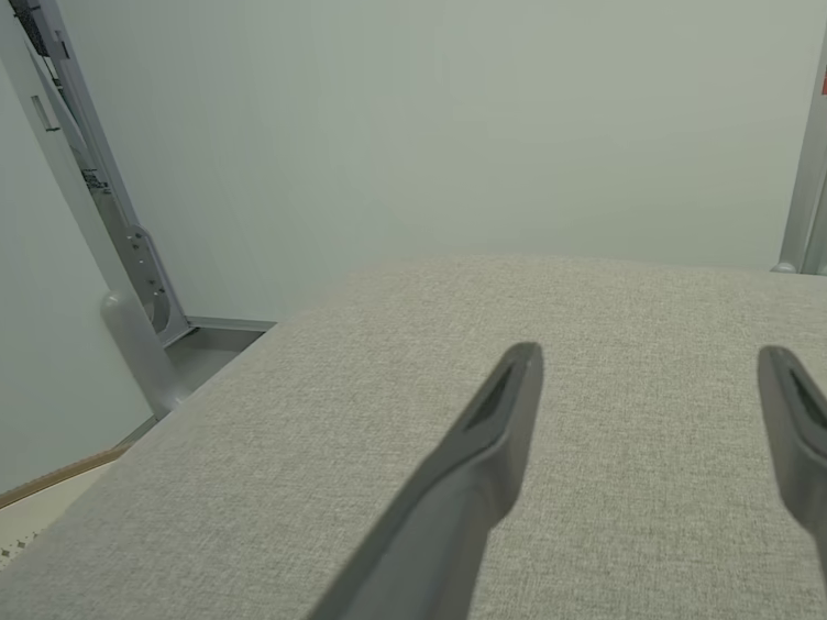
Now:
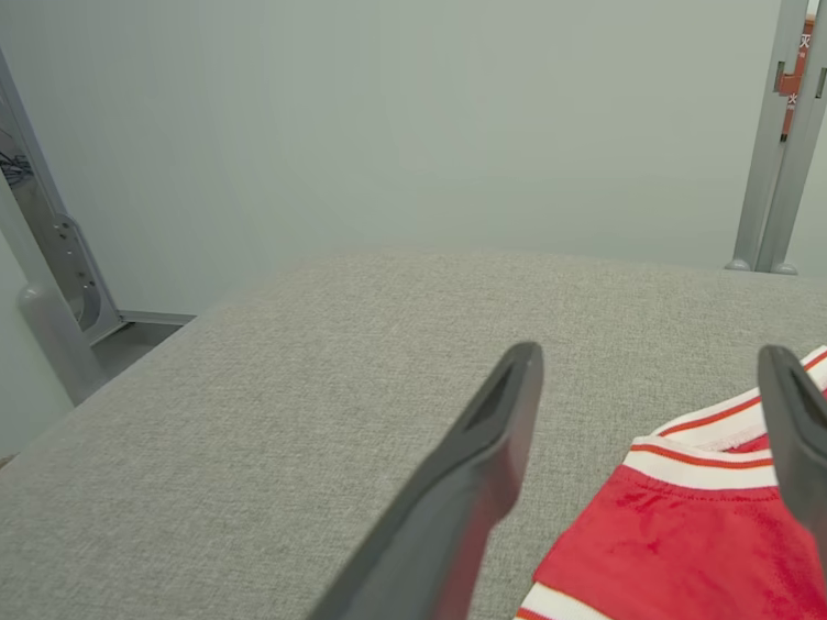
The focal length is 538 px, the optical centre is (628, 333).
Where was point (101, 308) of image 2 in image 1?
[170, 314]
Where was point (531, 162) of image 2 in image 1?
[580, 169]
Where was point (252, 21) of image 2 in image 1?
[315, 39]
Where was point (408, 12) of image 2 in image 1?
[463, 27]
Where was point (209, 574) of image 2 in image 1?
[325, 564]
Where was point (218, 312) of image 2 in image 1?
[301, 318]
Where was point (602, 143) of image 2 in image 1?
[649, 149]
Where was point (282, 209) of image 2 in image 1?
[340, 218]
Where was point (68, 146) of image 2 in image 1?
[141, 161]
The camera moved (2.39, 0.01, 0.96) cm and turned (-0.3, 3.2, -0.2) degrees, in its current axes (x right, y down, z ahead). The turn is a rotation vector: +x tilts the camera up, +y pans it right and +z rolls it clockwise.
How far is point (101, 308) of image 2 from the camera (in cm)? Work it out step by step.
Match in image 1: (170, 314)
Lens distortion: too large to triangulate
Estimated depth ≈ 78.7 cm
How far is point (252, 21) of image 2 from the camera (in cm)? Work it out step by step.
Match in image 1: (315, 39)
Lens distortion: too large to triangulate
Estimated depth ≈ 61.0 cm
